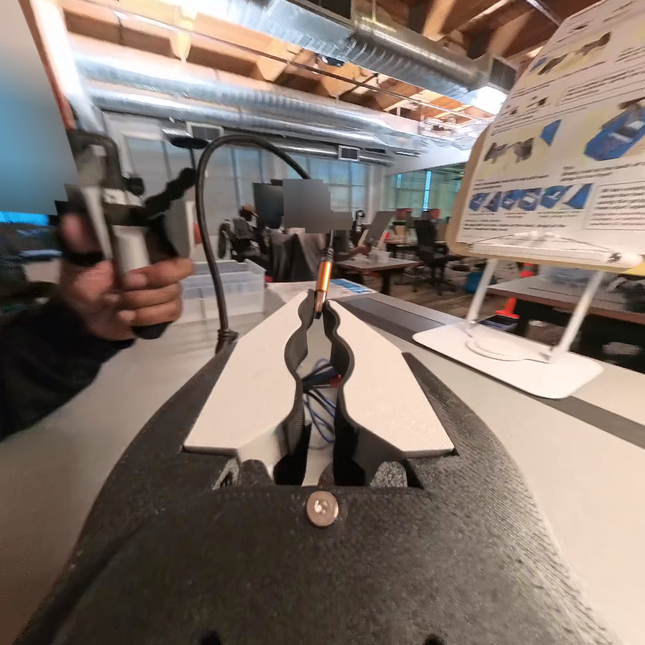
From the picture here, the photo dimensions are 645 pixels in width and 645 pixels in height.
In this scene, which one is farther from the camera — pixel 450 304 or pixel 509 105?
pixel 450 304

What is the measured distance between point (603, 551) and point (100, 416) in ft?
1.513

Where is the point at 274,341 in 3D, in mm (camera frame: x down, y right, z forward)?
(7, -18, 100)

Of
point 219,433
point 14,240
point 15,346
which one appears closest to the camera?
point 219,433

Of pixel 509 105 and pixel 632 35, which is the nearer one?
pixel 632 35

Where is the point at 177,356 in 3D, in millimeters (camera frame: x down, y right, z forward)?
(56, -239, 447)

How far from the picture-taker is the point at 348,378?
0.085 m

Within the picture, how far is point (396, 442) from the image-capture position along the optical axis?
0.219 feet

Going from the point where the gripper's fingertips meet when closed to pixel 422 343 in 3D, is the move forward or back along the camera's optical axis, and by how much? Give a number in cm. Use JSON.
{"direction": "forward", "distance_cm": 32.0}

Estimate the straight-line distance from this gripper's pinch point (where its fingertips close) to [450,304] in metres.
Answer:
3.920

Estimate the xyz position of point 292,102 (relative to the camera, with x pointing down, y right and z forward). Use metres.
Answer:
(-3.606, -0.498, 4.432)

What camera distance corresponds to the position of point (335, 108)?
15.788 feet

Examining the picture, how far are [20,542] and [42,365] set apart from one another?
163 millimetres

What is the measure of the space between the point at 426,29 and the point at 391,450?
15.957 ft

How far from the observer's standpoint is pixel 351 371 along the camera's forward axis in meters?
0.088

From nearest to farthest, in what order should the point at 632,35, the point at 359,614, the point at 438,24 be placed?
1. the point at 359,614
2. the point at 632,35
3. the point at 438,24

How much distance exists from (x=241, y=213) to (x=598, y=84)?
511.7cm

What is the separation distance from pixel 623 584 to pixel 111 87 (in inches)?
236.80

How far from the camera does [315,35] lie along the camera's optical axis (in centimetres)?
236.2

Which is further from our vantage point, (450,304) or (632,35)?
(450,304)

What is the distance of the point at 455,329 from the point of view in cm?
53.2

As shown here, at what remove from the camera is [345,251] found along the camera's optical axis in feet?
7.516

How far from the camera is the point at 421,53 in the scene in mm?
2815

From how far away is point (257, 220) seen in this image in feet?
16.022

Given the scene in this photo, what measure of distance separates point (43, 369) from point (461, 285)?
17.213ft

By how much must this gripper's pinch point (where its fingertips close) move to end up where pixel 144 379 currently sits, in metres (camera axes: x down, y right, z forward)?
(0.093, -0.250, 0.229)

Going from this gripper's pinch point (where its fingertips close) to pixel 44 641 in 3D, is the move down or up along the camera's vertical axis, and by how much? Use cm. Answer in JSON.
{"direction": "down", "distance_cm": 5.9}
